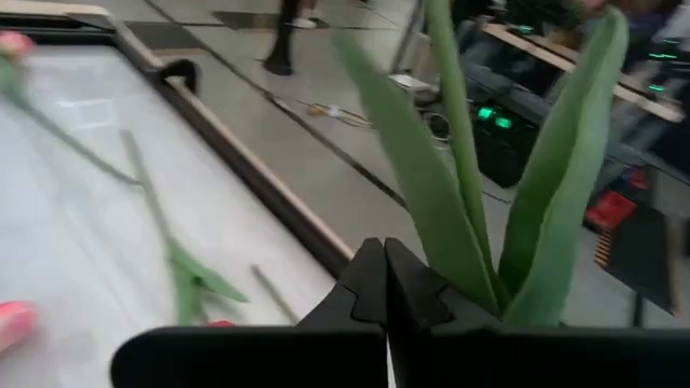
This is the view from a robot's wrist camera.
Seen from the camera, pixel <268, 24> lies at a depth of 3757 millimeters.
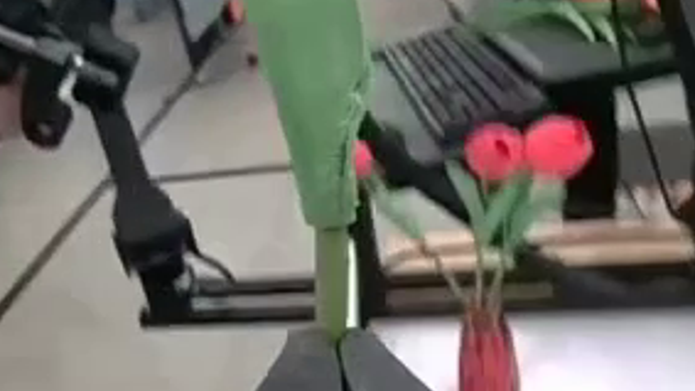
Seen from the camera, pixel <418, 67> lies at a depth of 1354 millimeters.
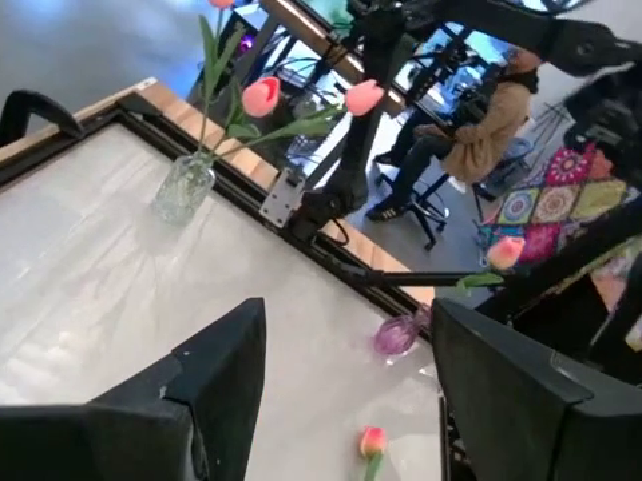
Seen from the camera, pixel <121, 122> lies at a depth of 705 millimeters.
